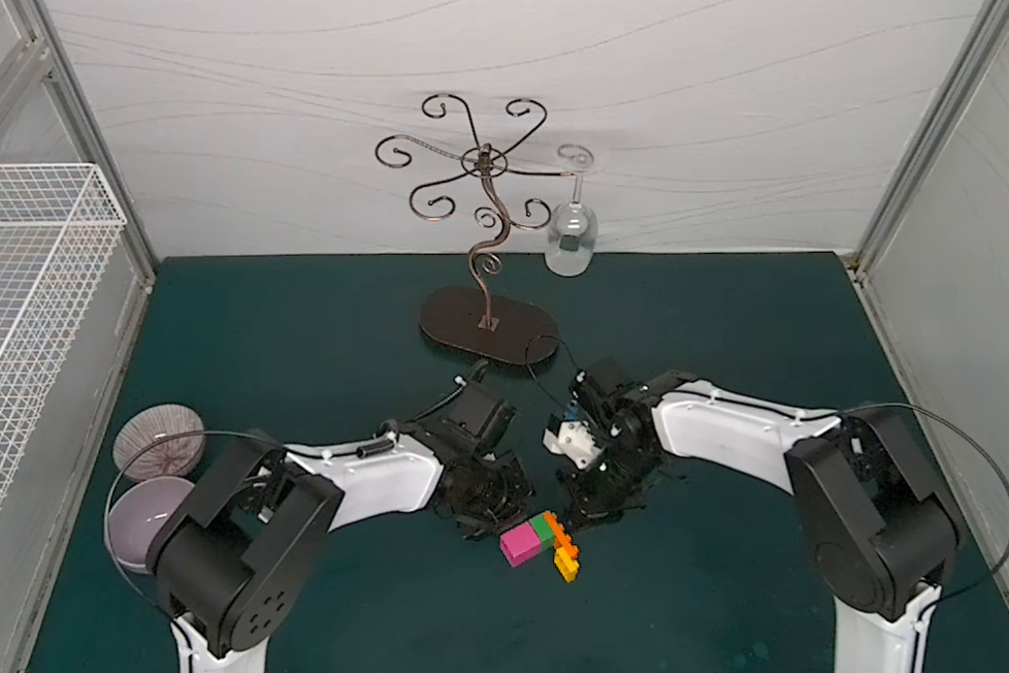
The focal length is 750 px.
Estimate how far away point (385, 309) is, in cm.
114.8
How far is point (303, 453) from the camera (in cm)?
56.2
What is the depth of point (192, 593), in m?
0.505
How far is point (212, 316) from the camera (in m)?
1.162
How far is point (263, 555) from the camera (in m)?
0.502
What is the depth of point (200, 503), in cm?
52.7
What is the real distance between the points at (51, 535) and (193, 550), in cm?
61.0
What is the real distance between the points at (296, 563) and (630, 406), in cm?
36.7
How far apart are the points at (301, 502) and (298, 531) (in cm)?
2.0
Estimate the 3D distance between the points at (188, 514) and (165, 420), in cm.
52.3
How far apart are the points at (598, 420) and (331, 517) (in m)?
0.382
